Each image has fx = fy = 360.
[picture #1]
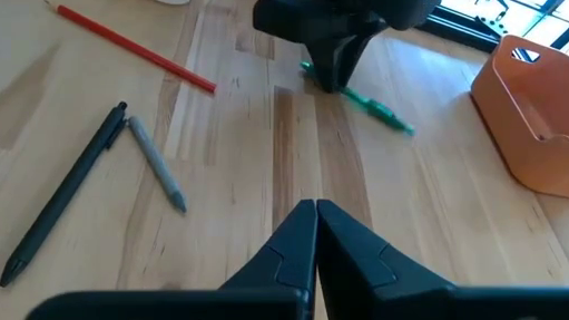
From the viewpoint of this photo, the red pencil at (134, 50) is 32.1 cm away.
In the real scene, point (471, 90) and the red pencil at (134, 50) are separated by 42.5 cm, point to point.
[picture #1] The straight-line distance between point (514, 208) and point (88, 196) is 39.6 cm.
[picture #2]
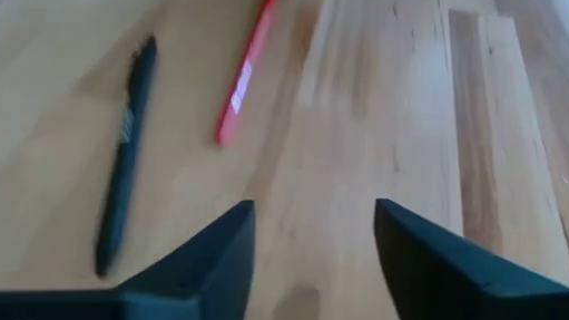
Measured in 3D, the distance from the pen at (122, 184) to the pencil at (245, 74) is 9.2 cm.
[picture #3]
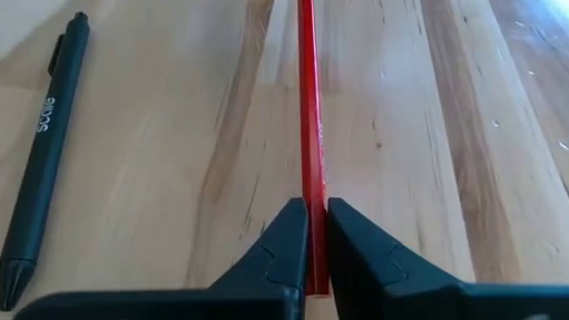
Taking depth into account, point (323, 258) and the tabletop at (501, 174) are 9.4 cm apart.
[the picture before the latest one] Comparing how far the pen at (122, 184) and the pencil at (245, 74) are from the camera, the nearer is the pen.
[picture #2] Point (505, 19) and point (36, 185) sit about 29.7 cm from each other.
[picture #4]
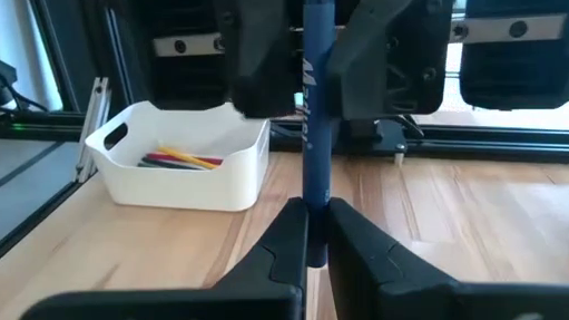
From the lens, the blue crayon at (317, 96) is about 9.7 cm away.
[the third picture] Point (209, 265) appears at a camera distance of 11.9 cm.
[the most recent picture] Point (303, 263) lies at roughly 6.8 cm from the camera.
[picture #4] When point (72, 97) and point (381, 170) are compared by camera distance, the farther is point (72, 97).
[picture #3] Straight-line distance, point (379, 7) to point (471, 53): 5.8 cm.
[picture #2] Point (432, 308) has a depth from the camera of 7.3 cm.
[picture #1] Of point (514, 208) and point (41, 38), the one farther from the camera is point (514, 208).
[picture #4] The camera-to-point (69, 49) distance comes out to 235.7 cm.
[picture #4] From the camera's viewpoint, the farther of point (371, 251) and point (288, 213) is point (288, 213).
